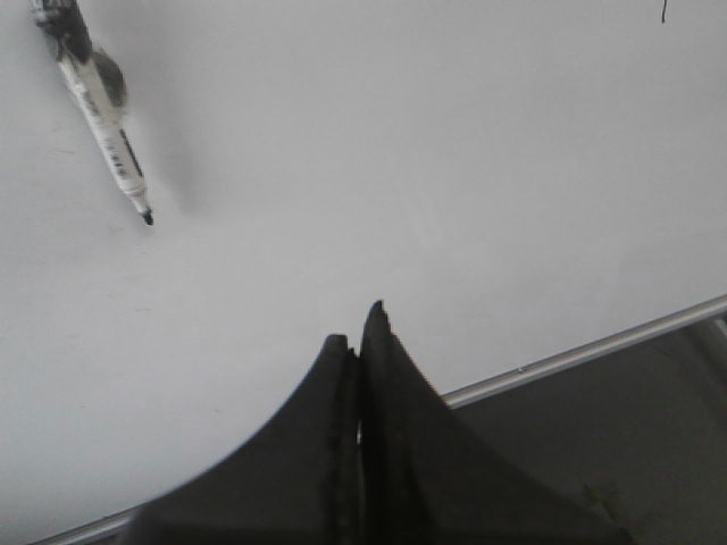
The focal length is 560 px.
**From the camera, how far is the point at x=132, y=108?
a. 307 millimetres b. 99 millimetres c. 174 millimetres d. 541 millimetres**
a.

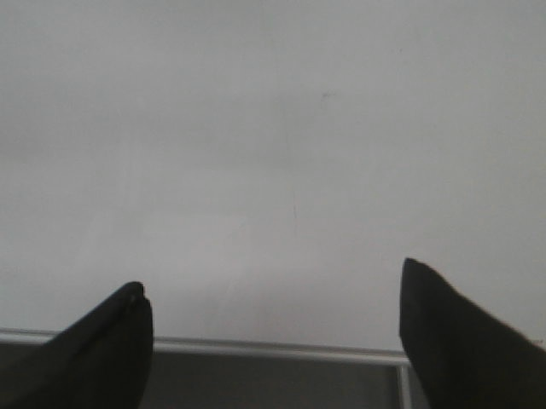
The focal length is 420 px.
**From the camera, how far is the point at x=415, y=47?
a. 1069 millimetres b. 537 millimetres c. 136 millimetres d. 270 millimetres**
d.

